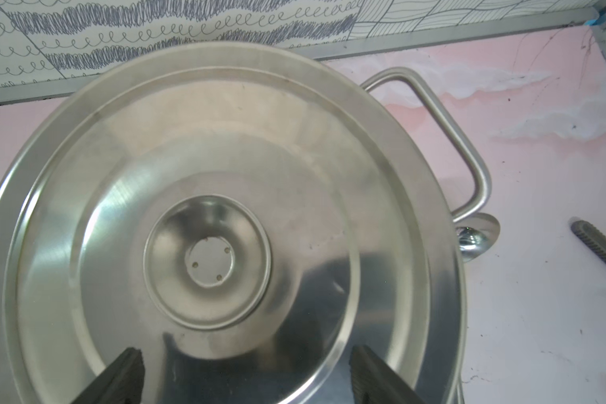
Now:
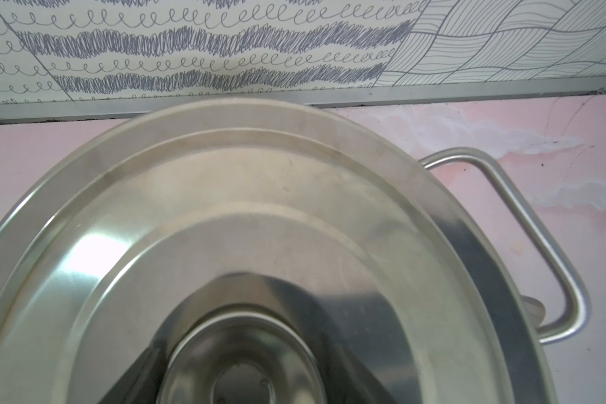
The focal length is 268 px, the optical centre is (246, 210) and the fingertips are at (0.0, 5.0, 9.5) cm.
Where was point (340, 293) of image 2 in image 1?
[282, 181]
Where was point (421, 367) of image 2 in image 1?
[346, 229]
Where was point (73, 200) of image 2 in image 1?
[73, 137]
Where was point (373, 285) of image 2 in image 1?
[309, 174]
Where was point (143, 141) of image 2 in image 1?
[124, 84]
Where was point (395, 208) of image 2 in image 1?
[331, 117]
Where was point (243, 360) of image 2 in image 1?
[210, 235]
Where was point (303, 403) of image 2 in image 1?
[253, 256]
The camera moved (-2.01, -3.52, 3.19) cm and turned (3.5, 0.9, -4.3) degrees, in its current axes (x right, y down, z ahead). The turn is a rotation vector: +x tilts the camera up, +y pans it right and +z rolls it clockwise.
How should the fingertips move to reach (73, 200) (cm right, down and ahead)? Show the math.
Match in image 1: (73, 137)
Lens distortion: small
With the camera's turn undone = (73, 137) rotated by (-3.5, -0.9, 4.3) degrees = (75, 141)
Disparity in y = 141 - 200 = -59 px
Pixels from centre = 141 - 210 = -69 px
Depth = (focal length * move down - pixels from centre * move ahead) / disparity = (268 * (-3.52) - (-69) * 3.19) / (-59) = (-943.36 - (-220.11)) / (-59) = -723.25 / (-59) = 12.3 cm
Right of the camera = (x - centre x) * depth / focal length = (73 - 246) * 12.3 / 268 = -7.9 cm
Down from the camera = (y - centre y) * depth / focal length = (200 - 210) * 12.3 / 268 = -0.5 cm
From the fingertips = (right, down, depth) - fingertips = (-7.9, -0.5, 12.3) - (0.0, 5.0, 9.5) = (-7.9, -5.5, 2.8) cm
Between the fingers? no
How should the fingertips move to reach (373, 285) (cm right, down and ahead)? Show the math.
Match in image 1: (309, 174)
Lens distortion: small, but non-square pixels can throw off triangulation
Estimated depth ≈ 11.3 cm
Right of the camera ≈ 5.4 cm
Down from the camera ≈ 3.0 cm
From the fingertips = (right, down, depth) - fingertips = (5.4, 3.0, 11.3) - (0.0, 5.0, 9.5) = (5.4, -2.0, 1.8) cm
Between the fingers? no
